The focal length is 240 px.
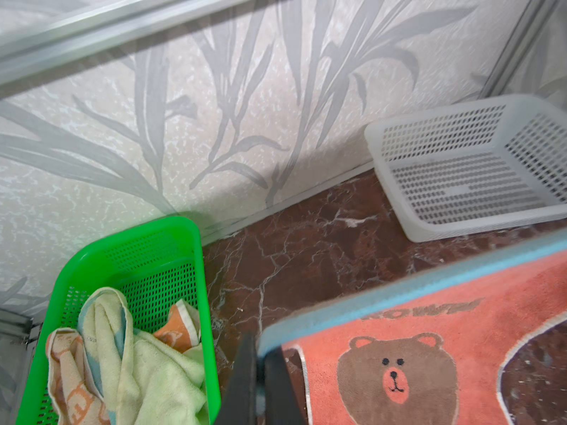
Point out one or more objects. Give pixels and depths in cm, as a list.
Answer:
- orange-cream printed towel [72,390]: 30.4 cm
- white perforated plastic basket [477,106]: 53.2 cm
- plain pale yellow towel [152,371]: 33.5 cm
- green perforated plastic basket [145,226]: 44.4 cm

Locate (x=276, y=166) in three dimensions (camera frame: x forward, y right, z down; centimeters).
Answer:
(51.8, -1.7, -9.3)

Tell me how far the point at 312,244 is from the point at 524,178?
45.3 cm

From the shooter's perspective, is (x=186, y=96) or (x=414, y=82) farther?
(x=414, y=82)

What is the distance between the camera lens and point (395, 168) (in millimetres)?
583

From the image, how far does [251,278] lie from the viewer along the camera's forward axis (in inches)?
18.49

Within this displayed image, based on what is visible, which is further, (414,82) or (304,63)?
(414,82)

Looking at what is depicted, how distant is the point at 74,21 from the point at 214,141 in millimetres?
217

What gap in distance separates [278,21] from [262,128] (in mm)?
152

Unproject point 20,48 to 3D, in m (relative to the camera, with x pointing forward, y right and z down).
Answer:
(0.216, -0.263, -0.153)

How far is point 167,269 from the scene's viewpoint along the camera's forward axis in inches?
19.37

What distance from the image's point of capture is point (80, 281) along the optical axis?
1.371 ft

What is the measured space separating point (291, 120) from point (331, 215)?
0.682 ft

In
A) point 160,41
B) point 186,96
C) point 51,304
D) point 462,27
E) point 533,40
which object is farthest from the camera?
point 533,40

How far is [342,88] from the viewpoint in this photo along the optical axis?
1.512 ft

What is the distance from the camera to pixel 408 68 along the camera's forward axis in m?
0.499

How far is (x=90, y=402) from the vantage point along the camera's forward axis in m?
0.308

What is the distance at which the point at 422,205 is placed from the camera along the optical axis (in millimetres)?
520
